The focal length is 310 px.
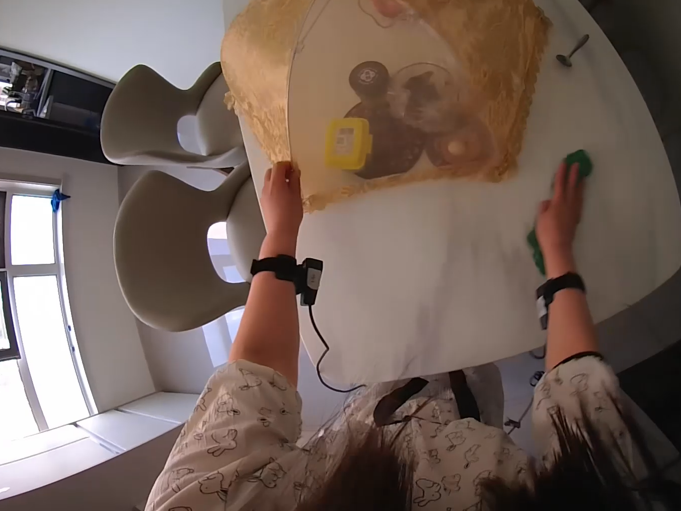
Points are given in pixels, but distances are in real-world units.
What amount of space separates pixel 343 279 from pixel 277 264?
23.7 centimetres

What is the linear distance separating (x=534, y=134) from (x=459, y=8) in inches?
10.16

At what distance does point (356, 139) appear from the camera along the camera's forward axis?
1.550ft

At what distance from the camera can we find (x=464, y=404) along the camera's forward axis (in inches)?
16.36

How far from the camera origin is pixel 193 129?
3.620ft

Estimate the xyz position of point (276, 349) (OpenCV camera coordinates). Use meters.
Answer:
(-0.076, 0.113, 0.354)

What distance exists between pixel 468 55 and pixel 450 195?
0.24m

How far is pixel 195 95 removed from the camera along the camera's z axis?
1109 mm

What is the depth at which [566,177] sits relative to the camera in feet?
1.28

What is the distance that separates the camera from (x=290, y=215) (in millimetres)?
444

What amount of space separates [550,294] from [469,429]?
21.2 cm

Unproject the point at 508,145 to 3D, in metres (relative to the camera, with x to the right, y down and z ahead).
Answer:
(0.279, -0.179, 0.432)

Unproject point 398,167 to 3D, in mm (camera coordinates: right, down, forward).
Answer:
(101, -153, 516)

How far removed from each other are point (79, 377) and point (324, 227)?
6.533 ft

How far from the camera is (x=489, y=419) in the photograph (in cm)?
44.7

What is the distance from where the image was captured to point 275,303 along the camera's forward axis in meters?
0.38

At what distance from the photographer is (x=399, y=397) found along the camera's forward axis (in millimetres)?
456
